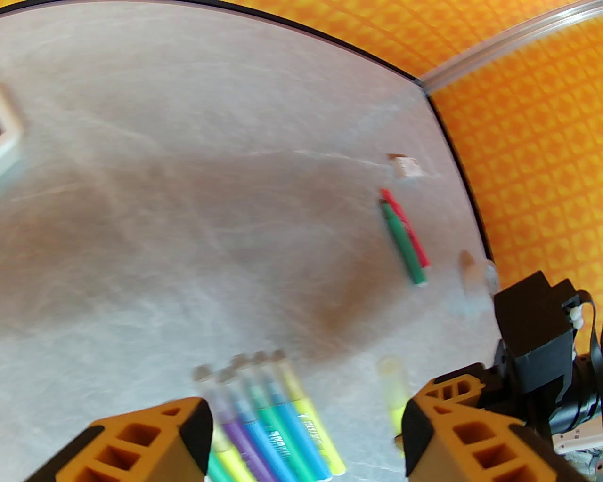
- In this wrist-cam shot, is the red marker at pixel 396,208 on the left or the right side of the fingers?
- Should be right.
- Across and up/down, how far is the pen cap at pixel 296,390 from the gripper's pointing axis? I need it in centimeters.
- To line the gripper up with the pen cap at pixel 296,390 in its own frame, it should move 0.7 cm right and 12.7 cm down.
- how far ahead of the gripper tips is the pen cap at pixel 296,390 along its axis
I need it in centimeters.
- 10.3 cm in the pointing direction.
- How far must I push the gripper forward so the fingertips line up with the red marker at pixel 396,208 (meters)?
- Approx. 0.302 m.
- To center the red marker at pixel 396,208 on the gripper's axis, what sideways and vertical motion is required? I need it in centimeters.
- The gripper should go 14.1 cm right and 4.2 cm down.
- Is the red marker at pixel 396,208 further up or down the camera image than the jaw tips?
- In the camera image, the red marker at pixel 396,208 appears further up.
